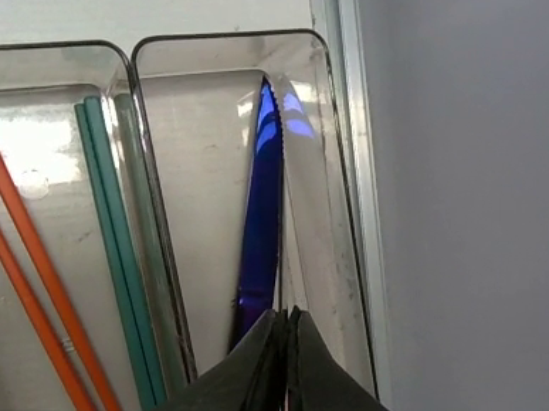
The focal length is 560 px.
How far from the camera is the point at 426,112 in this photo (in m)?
0.30

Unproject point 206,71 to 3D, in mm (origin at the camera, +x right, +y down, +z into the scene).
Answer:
(-32, -62, 270)

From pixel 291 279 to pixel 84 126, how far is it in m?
0.12

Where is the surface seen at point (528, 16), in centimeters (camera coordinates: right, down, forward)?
(10.8, -8.0, 23.7)

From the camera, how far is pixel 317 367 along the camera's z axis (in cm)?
9.8

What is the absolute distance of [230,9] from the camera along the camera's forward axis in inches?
10.96

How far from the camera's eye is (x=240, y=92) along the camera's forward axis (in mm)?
278

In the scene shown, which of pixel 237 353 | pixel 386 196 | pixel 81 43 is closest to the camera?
pixel 237 353

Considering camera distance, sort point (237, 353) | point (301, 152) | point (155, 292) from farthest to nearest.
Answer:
point (301, 152), point (155, 292), point (237, 353)

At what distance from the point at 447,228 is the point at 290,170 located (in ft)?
0.29

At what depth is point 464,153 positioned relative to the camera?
0.28 meters

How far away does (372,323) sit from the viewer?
309mm

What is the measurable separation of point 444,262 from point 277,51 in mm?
140

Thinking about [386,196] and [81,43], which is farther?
[386,196]

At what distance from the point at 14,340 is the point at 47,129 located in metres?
0.09

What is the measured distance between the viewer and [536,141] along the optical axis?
23.7cm

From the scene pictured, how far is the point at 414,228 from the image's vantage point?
1.033 feet

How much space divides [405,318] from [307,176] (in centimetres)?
11.3

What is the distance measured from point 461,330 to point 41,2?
9.97 inches

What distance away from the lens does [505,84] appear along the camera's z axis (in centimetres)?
25.0

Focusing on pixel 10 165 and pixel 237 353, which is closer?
pixel 237 353

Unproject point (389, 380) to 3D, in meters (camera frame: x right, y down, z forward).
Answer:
(0.068, 0.104, 0.318)
